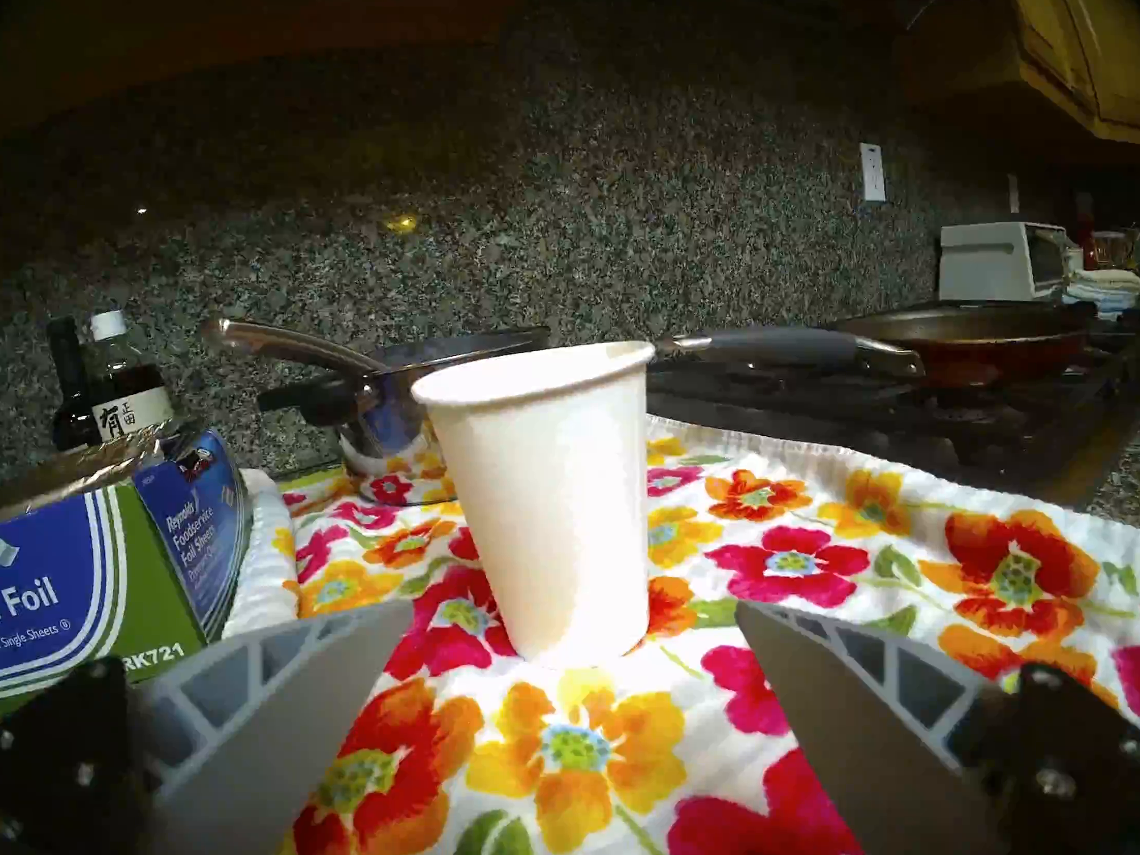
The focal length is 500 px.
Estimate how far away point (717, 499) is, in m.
0.299
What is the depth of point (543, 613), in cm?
17.3
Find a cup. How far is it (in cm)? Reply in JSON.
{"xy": [549, 502], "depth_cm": 15.1}
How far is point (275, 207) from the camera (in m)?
0.488
